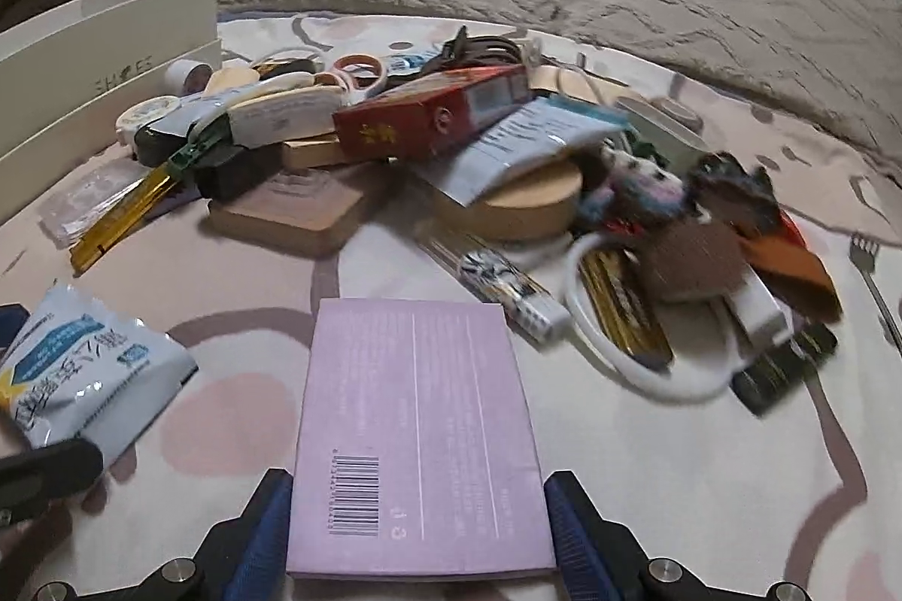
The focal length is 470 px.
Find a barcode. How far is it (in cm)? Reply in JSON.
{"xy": [356, 496], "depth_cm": 10.9}
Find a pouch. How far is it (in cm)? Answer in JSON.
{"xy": [87, 377], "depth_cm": 12.8}
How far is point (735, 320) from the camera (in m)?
0.165
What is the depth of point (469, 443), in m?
0.119
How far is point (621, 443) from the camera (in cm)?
13.3
